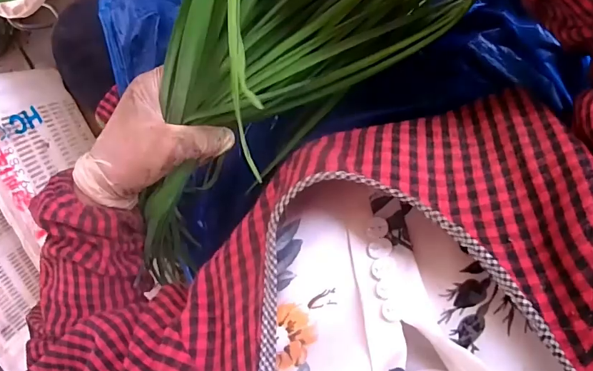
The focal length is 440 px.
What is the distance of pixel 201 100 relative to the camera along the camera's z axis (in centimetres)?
29.4

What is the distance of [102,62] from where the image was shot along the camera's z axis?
399 mm

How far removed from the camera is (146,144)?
0.952 feet

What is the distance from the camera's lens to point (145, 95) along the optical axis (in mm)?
295

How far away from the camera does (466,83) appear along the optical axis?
335mm

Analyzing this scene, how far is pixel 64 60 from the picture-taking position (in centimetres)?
39.8

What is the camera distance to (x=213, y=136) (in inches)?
12.26

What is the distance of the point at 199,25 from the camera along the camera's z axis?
25.6 centimetres

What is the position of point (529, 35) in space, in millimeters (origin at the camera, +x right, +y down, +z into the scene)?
(199, -121, 317)

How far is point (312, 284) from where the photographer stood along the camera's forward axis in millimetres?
223
